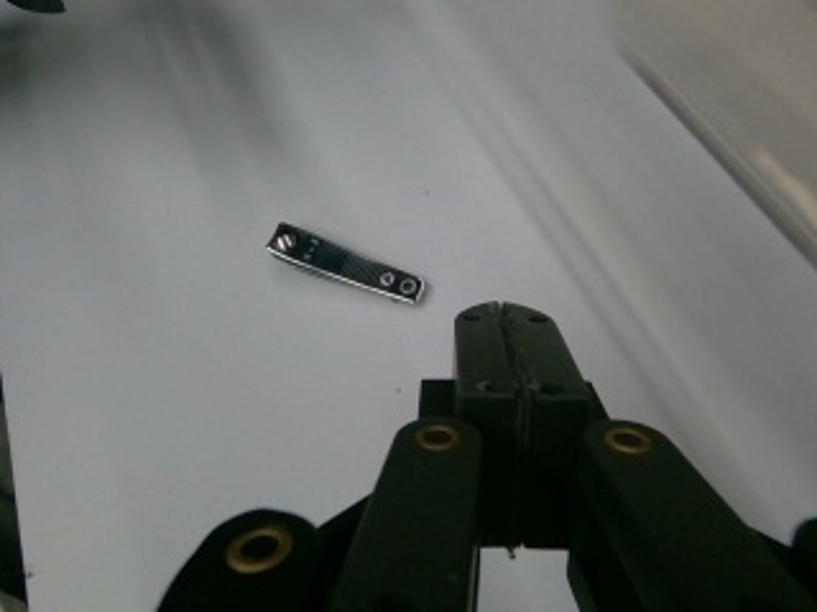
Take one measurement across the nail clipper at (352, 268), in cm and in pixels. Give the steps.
True size ~ 5.6 cm
Edge pixels: (273, 237), (420, 296)
Apparent size = sqrt((420 - 273)**2 + (296 - 237)**2) = 158 px
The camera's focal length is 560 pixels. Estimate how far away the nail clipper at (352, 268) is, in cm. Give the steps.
Depth = focal length * true size / apparent size = 560 * 5.6 / 158 = 19.8 cm
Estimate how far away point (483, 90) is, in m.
0.22
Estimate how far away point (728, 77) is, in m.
0.19
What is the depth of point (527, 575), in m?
0.15
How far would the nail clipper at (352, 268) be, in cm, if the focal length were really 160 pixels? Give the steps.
Depth = focal length * true size / apparent size = 160 * 5.6 / 158 = 5.7 cm
